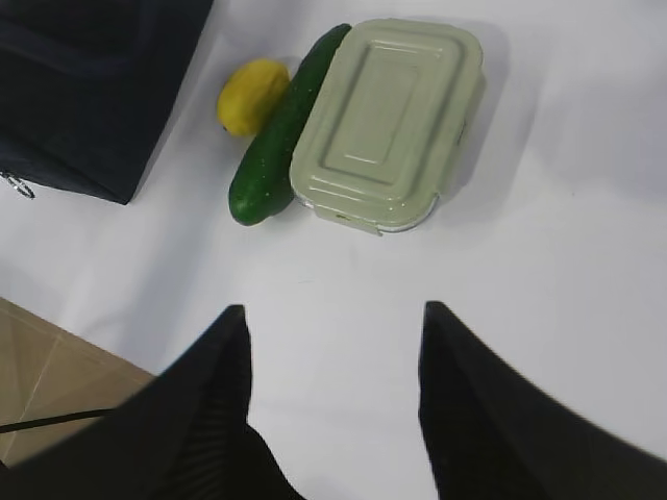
Comparing pixel column 567, row 305 and pixel column 172, row 357, the more distant object is pixel column 172, row 357.
Measured from the camera, pixel column 503, row 275 is 33.0 centimeters away.
The depth of pixel column 451, row 471 is 9.1 centimeters.
Pixel column 622, row 252 sits 31.2 centimeters from the camera.
